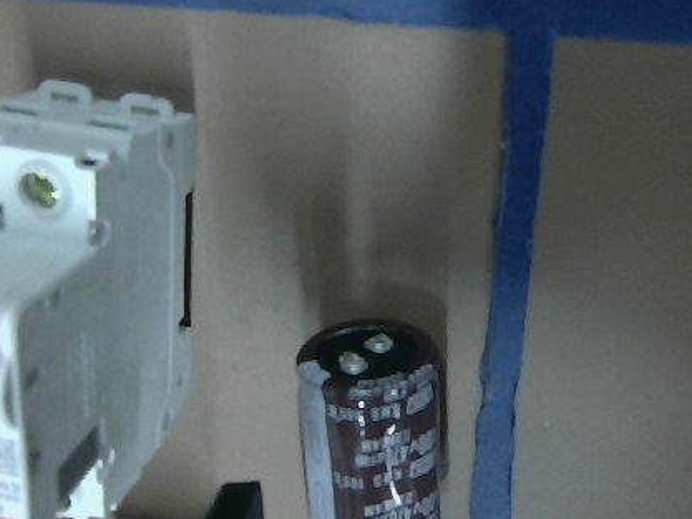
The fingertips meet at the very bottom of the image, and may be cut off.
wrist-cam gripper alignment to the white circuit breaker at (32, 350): 74 mm left / 42 mm up
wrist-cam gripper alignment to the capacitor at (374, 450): 24 mm left / 11 mm up
